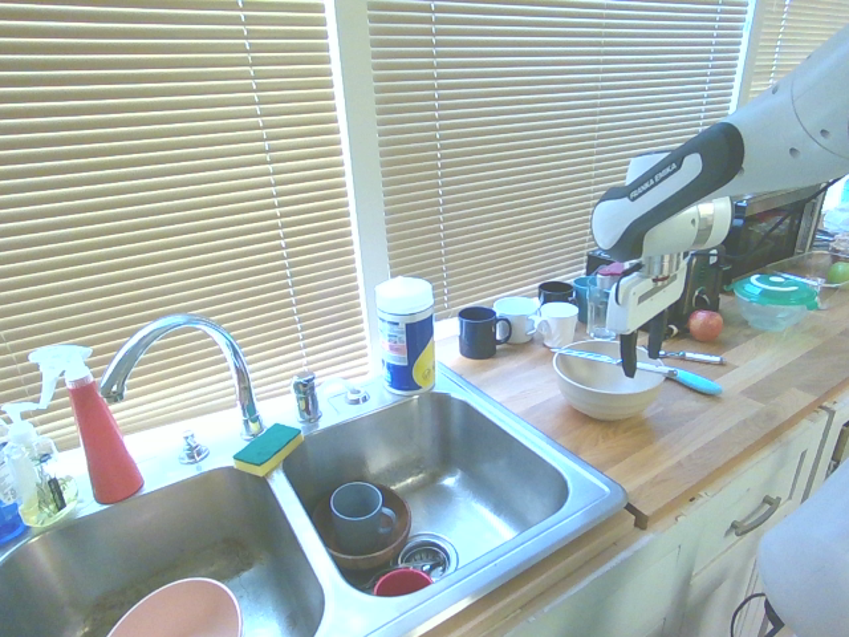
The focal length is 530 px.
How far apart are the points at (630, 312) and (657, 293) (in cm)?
8.3
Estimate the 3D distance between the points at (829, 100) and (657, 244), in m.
0.267
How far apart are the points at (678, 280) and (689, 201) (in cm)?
35.2
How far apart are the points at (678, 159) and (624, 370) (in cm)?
40.6
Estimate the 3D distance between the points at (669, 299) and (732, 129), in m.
0.406
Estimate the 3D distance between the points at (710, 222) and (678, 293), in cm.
24.2
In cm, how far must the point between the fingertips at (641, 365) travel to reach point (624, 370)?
4.9
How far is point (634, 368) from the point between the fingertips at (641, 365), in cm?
5.2
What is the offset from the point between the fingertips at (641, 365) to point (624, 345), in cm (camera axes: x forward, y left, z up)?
-5.4, 5.0, 3.6
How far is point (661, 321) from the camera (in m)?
0.884
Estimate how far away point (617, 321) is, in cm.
78.4
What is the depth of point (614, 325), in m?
0.789
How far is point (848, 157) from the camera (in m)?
0.443
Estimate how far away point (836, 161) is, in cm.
45.2
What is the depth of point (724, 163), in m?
0.504
